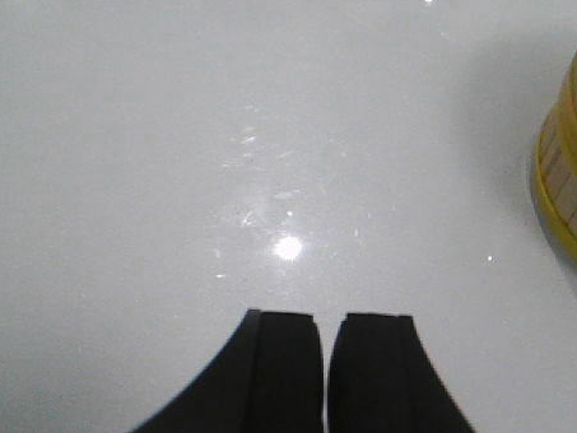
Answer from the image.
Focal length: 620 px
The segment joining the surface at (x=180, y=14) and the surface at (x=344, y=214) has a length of 24.1 cm.
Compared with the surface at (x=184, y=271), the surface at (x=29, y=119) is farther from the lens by 7.1 cm.
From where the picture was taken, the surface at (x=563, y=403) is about 35.1 cm away.
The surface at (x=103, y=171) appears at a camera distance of 44.2 cm.
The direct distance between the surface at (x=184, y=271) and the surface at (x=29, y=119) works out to 17.6 cm.
